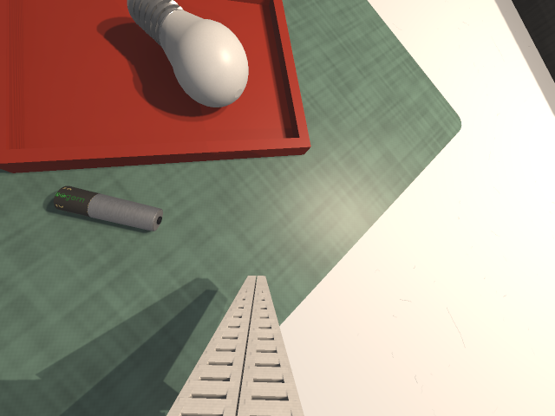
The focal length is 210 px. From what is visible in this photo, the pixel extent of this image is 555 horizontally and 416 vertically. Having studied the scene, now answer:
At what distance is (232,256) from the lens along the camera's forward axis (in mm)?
142

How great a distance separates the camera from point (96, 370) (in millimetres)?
115

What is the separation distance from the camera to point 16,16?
127 millimetres

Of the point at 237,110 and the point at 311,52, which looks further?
the point at 311,52

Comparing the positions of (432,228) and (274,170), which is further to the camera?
(432,228)

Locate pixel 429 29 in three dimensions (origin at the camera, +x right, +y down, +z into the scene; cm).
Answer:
(16.7, -19.6, 23.3)

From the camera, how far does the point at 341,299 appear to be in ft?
0.513

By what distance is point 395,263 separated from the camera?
173 millimetres

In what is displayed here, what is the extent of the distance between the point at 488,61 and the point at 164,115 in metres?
0.359

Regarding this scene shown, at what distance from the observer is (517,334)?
0.191 metres

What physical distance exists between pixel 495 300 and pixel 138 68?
0.346 meters

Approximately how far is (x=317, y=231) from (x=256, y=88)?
120 mm

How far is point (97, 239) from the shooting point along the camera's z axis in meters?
0.125

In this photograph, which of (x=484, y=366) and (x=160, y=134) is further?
(x=484, y=366)

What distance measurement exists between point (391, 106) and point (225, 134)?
159 millimetres

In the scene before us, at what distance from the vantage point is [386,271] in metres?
0.169

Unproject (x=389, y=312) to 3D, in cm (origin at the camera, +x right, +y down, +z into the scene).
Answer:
(8.7, 8.1, 16.4)
